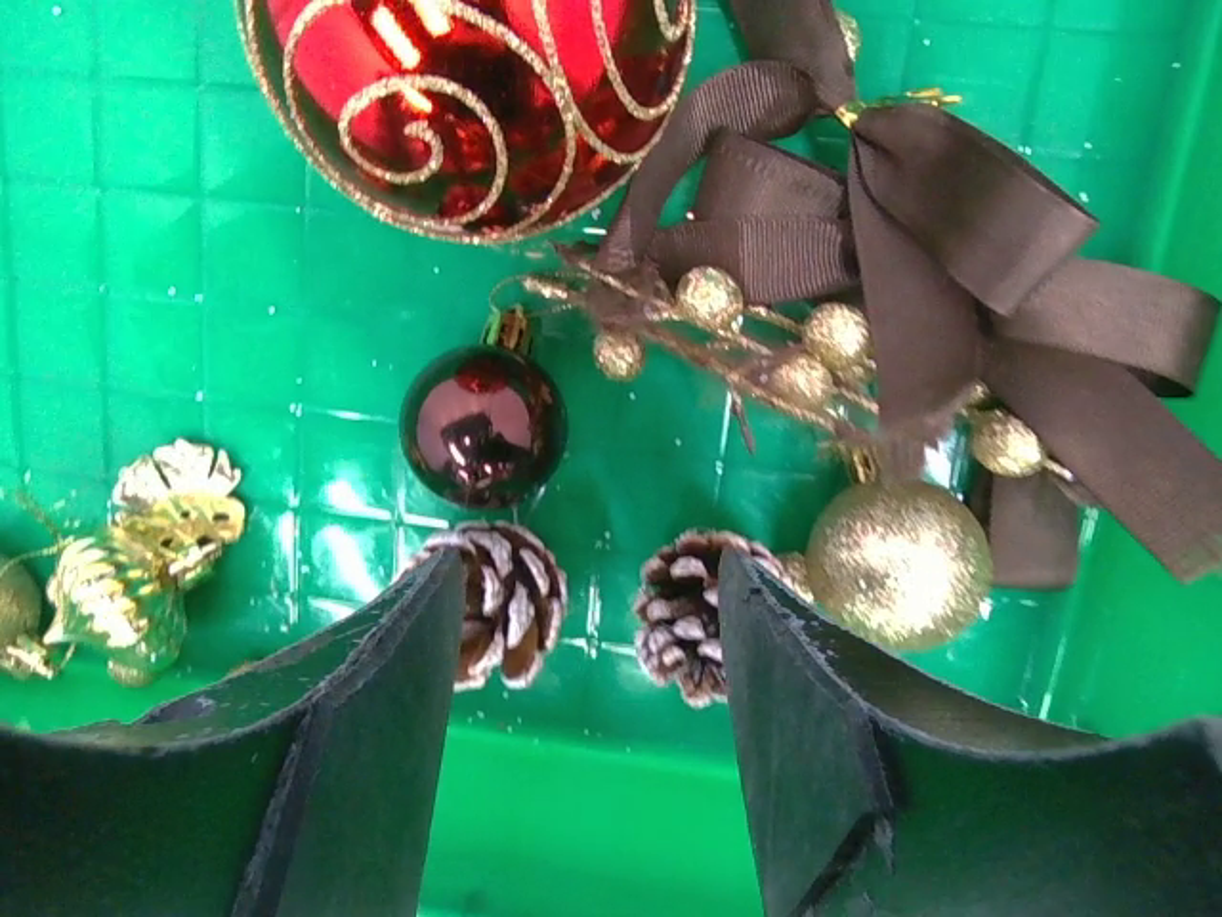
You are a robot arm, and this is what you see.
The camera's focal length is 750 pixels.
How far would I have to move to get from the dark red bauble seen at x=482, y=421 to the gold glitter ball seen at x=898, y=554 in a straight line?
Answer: 89 mm
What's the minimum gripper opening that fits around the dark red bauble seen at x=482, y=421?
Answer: 36 mm
